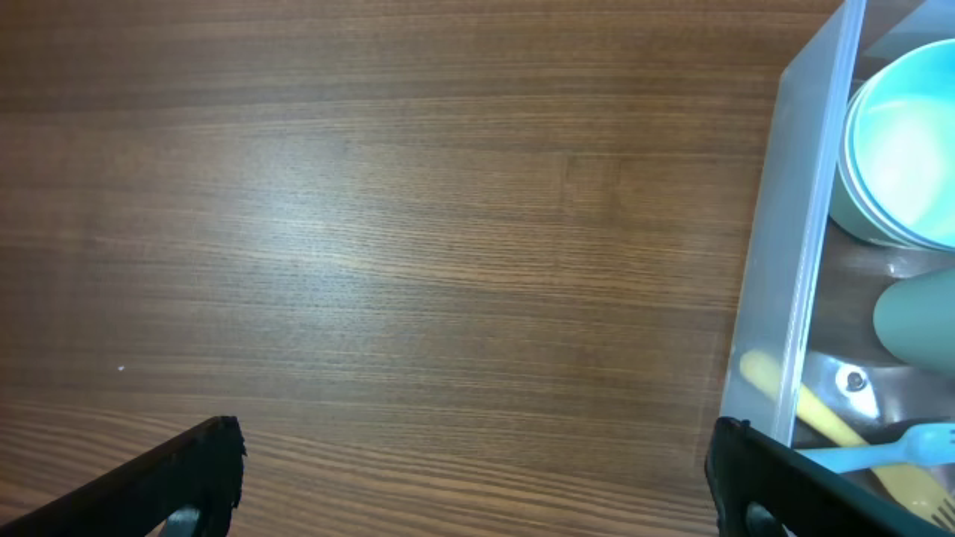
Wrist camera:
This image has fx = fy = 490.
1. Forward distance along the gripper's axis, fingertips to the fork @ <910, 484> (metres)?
That'd be 0.137 metres.
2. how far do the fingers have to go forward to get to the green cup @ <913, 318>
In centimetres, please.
16.7 centimetres along the approach axis.
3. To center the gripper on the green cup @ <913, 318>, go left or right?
Confirmed: right.
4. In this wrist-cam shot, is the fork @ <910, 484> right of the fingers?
Yes
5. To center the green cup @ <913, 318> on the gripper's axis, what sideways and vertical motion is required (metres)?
It's 0.252 metres to the right and 0.075 metres down.
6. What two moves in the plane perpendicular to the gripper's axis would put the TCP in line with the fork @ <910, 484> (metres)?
Aligning the claw with the fork @ <910, 484> in gripper coordinates takes 0.266 metres to the right and 0.176 metres down.
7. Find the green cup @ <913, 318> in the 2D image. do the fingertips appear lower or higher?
In the 2D image, the fingertips appear lower than the green cup @ <913, 318>.
